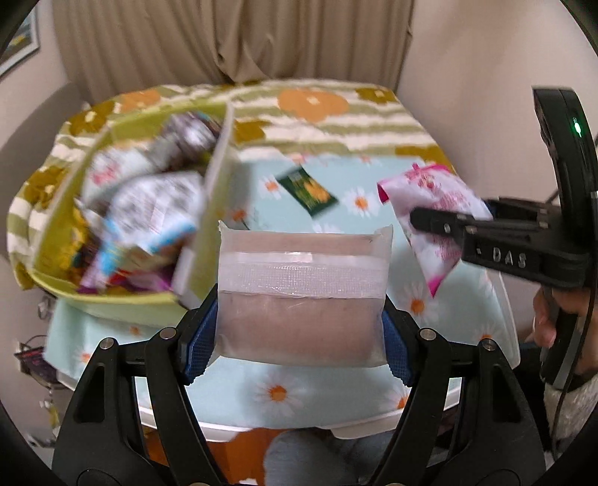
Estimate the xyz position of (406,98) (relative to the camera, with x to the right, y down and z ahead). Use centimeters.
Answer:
(64.3, -79.0, 110.0)

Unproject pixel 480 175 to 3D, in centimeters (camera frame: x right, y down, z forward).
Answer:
(71.8, -21.7, 67.9)

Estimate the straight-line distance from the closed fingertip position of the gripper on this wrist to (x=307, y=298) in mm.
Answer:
36

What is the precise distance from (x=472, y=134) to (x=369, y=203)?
76.3 centimetres

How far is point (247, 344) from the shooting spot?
9.5cm

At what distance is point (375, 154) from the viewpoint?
2.361ft

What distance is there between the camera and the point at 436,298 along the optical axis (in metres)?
0.27

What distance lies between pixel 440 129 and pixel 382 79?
567mm

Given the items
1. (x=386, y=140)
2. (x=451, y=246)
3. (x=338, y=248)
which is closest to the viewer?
(x=338, y=248)

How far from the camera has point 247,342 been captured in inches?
3.75

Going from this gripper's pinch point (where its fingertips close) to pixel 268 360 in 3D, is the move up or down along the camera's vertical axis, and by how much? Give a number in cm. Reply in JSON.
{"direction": "down", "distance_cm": 2.6}

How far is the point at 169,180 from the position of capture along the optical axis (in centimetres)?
17.4

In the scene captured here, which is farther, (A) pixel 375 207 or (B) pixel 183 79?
(B) pixel 183 79

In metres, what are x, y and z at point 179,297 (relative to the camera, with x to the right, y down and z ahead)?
(-0.086, 0.048, 0.147)

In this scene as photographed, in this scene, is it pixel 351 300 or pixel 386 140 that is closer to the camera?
pixel 351 300

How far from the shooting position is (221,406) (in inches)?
7.18

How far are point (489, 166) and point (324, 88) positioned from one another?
0.84 m

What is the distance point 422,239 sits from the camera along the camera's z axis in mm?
179

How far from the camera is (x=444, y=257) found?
16.2 cm

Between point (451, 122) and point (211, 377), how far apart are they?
117.8cm

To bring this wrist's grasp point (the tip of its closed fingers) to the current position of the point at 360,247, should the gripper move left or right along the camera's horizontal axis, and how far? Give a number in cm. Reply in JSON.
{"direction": "right", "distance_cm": 2.8}

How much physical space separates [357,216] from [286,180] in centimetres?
12.9

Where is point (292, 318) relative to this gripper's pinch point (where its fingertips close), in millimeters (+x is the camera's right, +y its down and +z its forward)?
(-2, 3, -36)

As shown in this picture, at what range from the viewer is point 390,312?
0.295ft

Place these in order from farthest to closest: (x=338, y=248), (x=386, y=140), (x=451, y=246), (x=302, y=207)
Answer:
(x=386, y=140) → (x=302, y=207) → (x=451, y=246) → (x=338, y=248)

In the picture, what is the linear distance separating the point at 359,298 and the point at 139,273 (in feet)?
0.61

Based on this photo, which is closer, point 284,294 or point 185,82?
point 284,294
